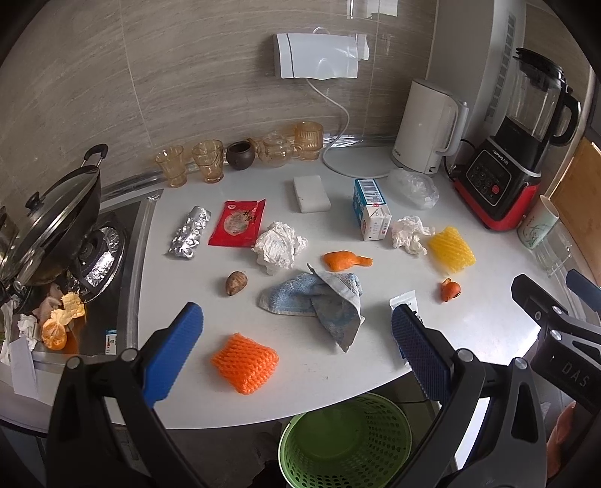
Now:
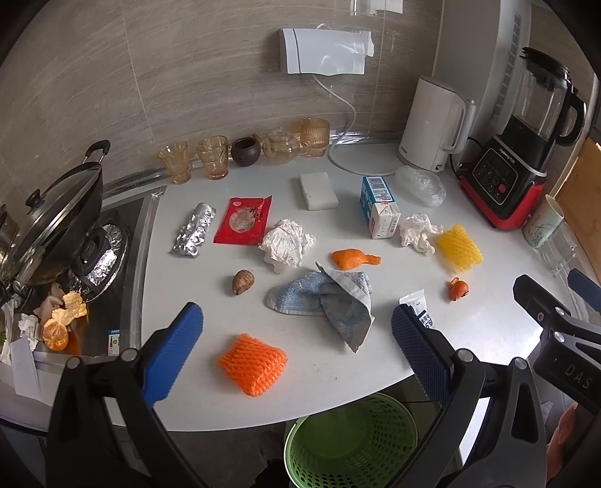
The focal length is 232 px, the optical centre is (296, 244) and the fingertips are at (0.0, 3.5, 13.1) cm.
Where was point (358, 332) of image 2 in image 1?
[348, 332]
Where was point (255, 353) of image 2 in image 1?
[247, 352]
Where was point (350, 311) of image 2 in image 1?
[340, 311]
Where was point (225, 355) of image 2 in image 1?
[218, 354]
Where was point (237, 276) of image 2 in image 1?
[231, 278]
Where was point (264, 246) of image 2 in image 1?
[257, 248]
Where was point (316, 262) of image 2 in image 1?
[307, 264]
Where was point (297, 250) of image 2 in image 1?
[289, 252]
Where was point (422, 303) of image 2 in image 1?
[413, 303]
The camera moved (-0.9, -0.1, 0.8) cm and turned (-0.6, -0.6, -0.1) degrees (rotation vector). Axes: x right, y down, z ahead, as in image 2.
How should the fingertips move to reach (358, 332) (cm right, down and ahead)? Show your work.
Match in image 1: (348, 332)
Lens distortion: small
Corrected for the turn = (348, 332) rotated by (0.6, 0.6, 0.1) degrees = (350, 330)
Shift in x = 350 - 358 = -8 px, too small to triangulate
Estimated depth: about 27.1 cm
Right of the camera: about 7.9 cm
Down from the camera: about 11.1 cm
From the fingertips = (right, down, depth) - fingertips = (7.9, 11.1, 27.1) - (0.0, 3.5, 13.1) = (7.9, 7.6, 14.0) cm
Between the fingers? no
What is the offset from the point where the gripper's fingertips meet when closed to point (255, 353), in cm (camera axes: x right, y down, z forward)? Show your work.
Match in image 1: (247, 352)
Lens distortion: small
Corrected for the turn = (247, 352) rotated by (0.6, 0.6, 0.1) degrees = (250, 349)
Shift in x = 250 - 255 = -5 px, too small to triangulate
Estimated depth: about 25.5 cm
Right of the camera: about -5.0 cm
Down from the camera: about 13.2 cm
From the fingertips = (right, down, depth) - fingertips = (-5.0, 13.2, 25.5) - (0.0, 3.5, 13.1) = (-5.0, 9.7, 12.4) cm
Between the fingers? no
